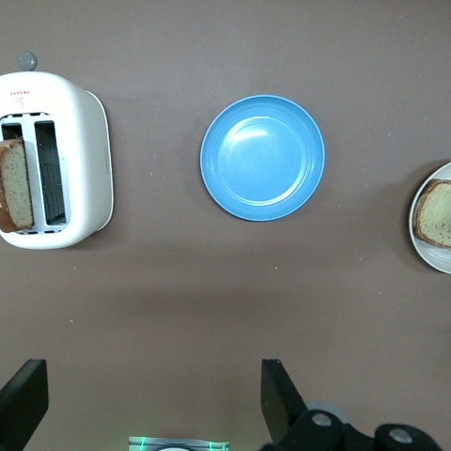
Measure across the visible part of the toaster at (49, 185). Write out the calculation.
True size ~ 21.4 cm
Opposite edges: (37, 73), (56, 247)
Size in the image = sqrt((56 - 37)**2 + (247 - 73)**2) = 175 px
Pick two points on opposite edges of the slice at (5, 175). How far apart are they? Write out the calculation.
True size ~ 9.8 cm
Opposite edges: (1, 142), (13, 230)
Size in the image = sqrt((13 - 1)**2 + (230 - 142)**2) = 89 px
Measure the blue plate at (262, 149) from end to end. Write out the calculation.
True size ~ 19.8 cm
Opposite edges: (262, 95), (262, 220)
Size in the image = 220 - 95 = 125 px
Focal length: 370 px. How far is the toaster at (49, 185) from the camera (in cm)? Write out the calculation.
Depth = focal length * true size / size in the image = 370 * 21.4 / 175 = 45.2 cm
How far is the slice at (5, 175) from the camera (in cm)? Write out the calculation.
Depth = focal length * true size / size in the image = 370 * 9.8 / 89 = 40.7 cm
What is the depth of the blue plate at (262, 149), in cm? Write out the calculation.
Depth = focal length * true size / size in the image = 370 * 19.8 / 125 = 58.6 cm
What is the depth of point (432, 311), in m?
0.644
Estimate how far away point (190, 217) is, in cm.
62.2
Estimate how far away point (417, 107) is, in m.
0.582
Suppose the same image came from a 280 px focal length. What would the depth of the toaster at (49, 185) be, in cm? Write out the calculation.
Depth = focal length * true size / size in the image = 280 * 21.4 / 175 = 34.2 cm
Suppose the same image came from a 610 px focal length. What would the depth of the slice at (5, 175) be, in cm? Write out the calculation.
Depth = focal length * true size / size in the image = 610 * 9.8 / 89 = 67.2 cm
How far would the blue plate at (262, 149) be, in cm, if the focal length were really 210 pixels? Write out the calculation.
Depth = focal length * true size / size in the image = 210 * 19.8 / 125 = 33.3 cm
